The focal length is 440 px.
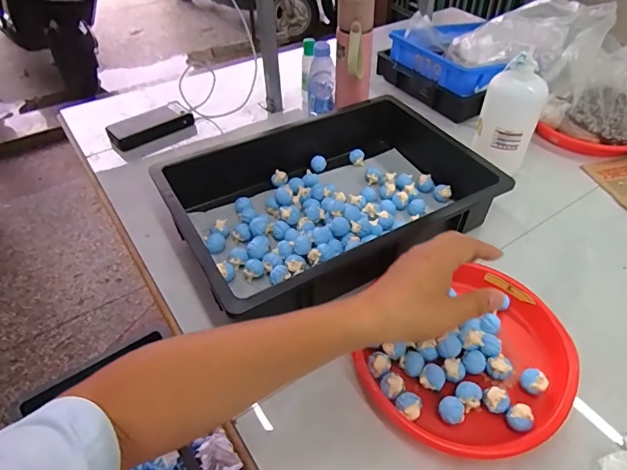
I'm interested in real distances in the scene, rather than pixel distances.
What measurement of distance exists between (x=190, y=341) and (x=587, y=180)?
0.732m

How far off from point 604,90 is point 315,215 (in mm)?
651

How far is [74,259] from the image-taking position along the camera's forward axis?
1.625 m

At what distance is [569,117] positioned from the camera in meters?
0.830

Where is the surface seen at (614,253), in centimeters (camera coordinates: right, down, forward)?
(45.0, 2.8, 63.7)

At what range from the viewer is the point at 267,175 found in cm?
76.7

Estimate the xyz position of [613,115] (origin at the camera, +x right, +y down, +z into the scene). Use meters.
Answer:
(0.567, -0.226, 0.805)

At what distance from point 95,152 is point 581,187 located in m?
0.886

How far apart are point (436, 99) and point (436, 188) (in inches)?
10.96

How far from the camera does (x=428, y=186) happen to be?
73.2cm

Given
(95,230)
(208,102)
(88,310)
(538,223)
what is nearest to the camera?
(538,223)

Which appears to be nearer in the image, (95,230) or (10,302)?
(10,302)

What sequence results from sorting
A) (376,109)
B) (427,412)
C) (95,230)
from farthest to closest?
(95,230) > (376,109) > (427,412)

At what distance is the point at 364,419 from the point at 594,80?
82.9cm

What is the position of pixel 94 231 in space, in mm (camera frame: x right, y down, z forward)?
(-851, -14, 1747)

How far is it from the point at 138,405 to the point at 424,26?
3.183 feet

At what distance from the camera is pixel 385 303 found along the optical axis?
0.370 meters

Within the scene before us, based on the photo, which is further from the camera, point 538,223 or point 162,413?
point 538,223

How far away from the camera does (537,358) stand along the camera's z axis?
0.516 metres

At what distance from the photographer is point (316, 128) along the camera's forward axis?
0.782 m

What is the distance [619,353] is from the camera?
0.526 m

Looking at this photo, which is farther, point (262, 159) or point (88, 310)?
point (88, 310)

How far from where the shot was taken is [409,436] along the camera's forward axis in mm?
457
